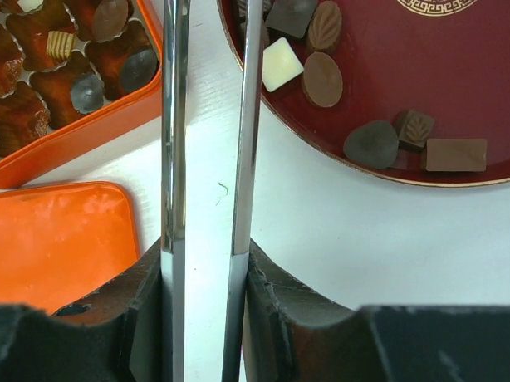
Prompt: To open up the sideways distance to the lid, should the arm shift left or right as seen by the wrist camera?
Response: right

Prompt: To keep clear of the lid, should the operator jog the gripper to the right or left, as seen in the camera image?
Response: right

